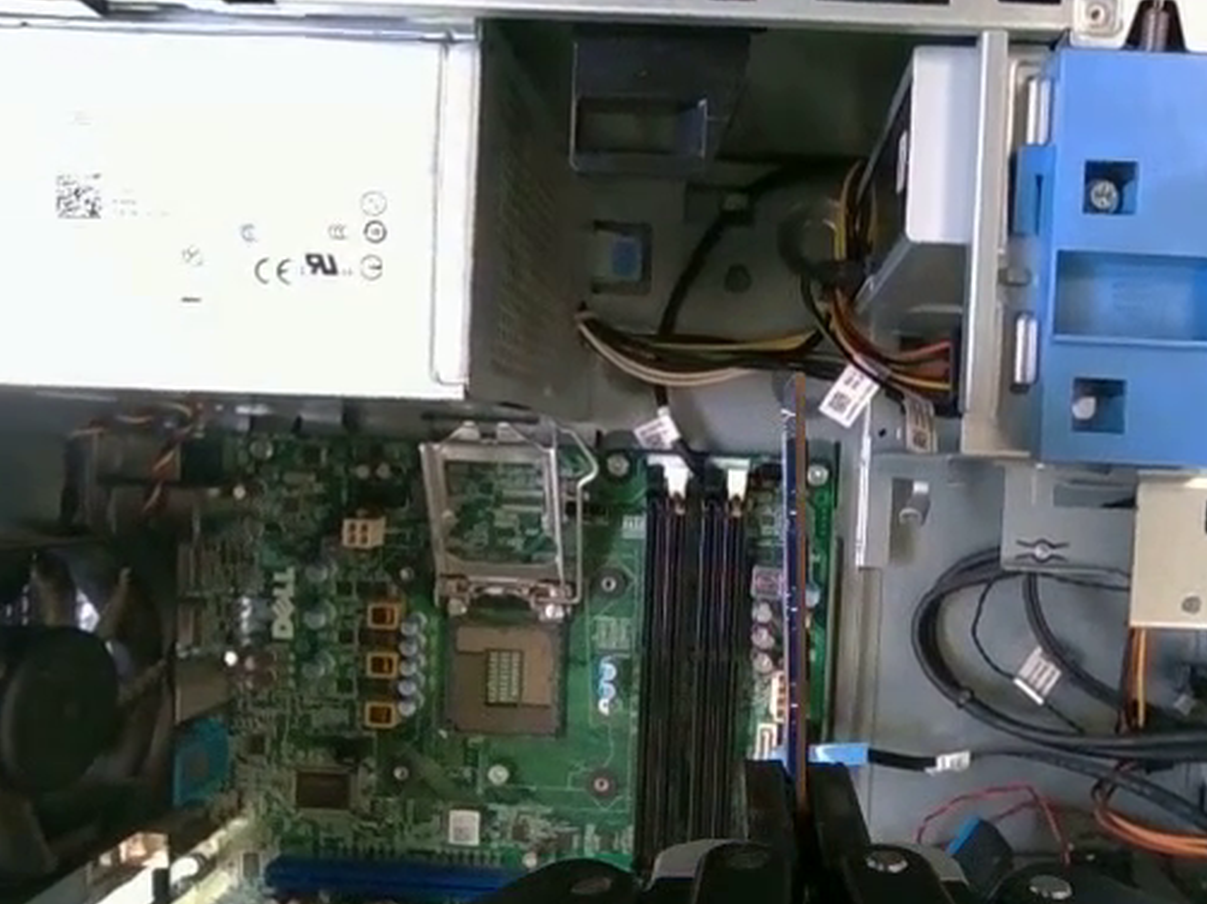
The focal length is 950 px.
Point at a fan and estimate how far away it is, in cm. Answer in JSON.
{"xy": [63, 679], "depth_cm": 25.5}
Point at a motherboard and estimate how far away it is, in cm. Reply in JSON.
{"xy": [436, 739], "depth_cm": 35.3}
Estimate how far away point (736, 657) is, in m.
0.34
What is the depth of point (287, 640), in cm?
35.2
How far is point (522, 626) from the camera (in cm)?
34.8
